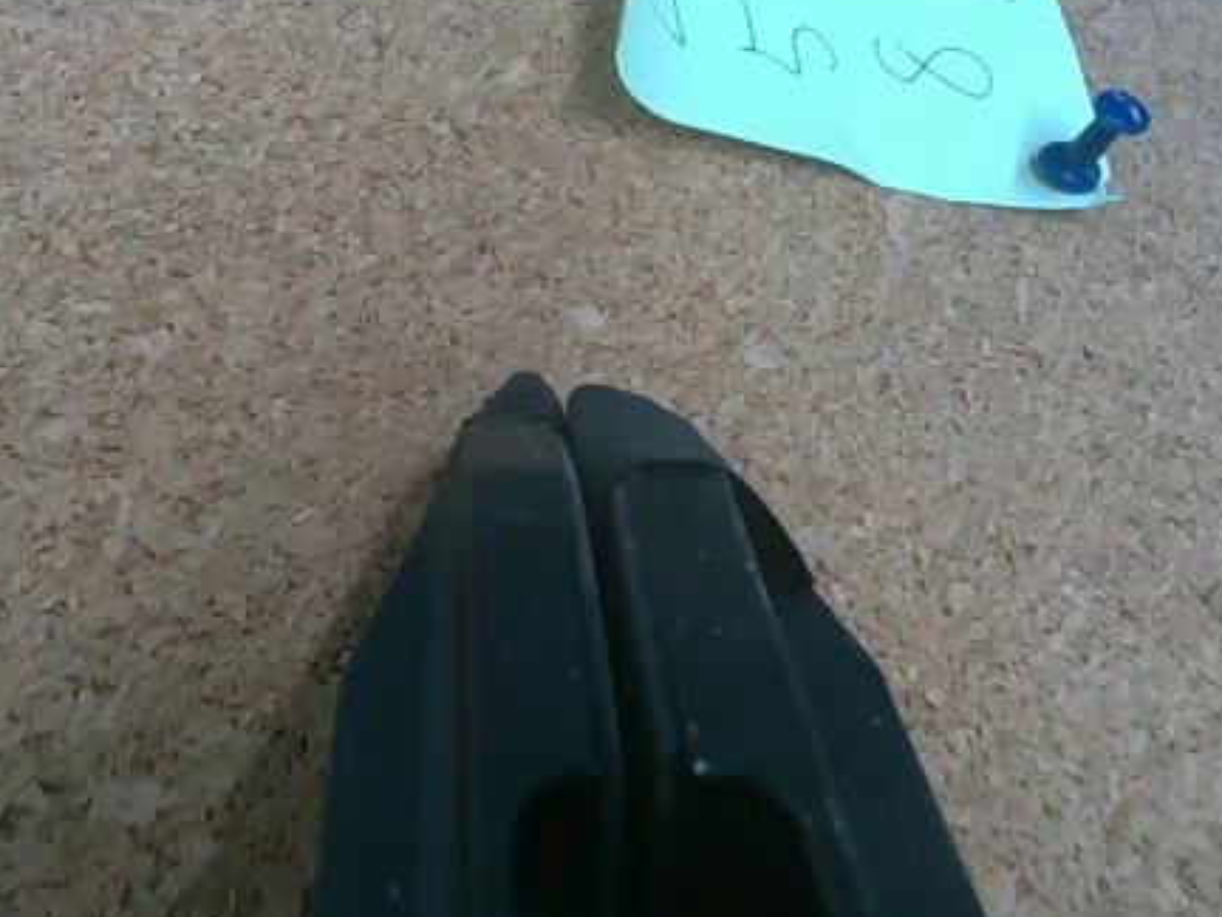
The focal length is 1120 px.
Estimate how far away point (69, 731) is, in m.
0.086
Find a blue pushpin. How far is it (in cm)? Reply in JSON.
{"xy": [1096, 151], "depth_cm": 13.8}
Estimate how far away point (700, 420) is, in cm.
11.4
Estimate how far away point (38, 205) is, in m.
0.112
